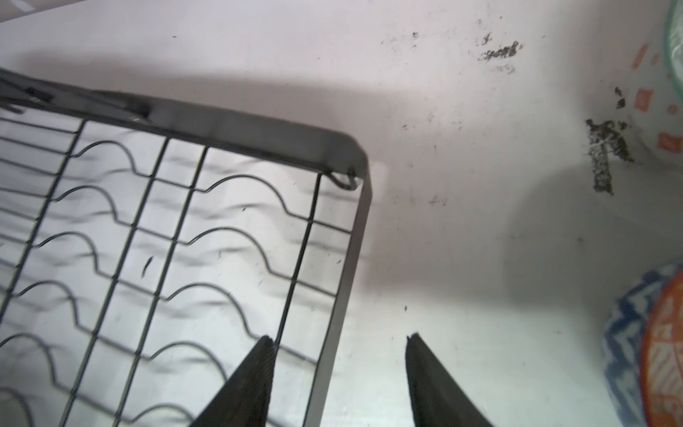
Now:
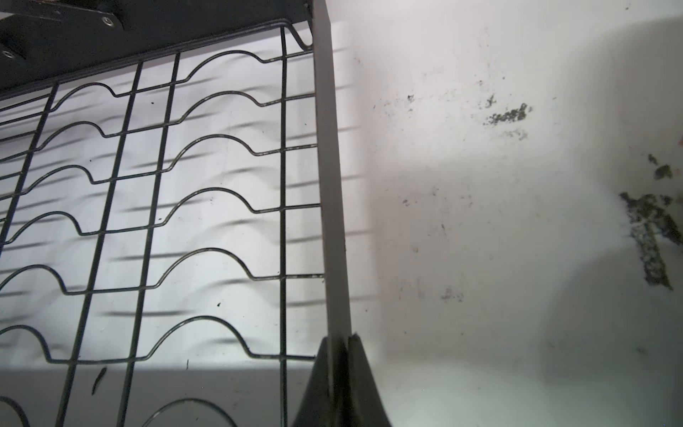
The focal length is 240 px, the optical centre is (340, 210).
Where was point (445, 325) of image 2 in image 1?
[431, 222]
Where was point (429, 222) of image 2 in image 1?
[424, 143]
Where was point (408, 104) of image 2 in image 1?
[413, 40]
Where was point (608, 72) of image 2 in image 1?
[594, 13]
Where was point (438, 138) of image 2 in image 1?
[437, 71]
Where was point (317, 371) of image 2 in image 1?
on the gripper
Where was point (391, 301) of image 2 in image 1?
[388, 205]
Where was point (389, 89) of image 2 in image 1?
[396, 26]
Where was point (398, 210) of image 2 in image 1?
[398, 133]
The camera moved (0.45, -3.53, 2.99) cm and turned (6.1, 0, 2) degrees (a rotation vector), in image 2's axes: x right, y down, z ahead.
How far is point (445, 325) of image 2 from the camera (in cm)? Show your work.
Same point in image 1: (431, 222)
Lens distortion: small, but non-square pixels can throw off triangulation
Depth by eye: about 13.0 cm
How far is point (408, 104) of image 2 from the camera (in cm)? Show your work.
Same point in image 1: (413, 40)
Lens distortion: small, but non-square pixels can throw off triangulation
Depth by eye: about 17.1 cm
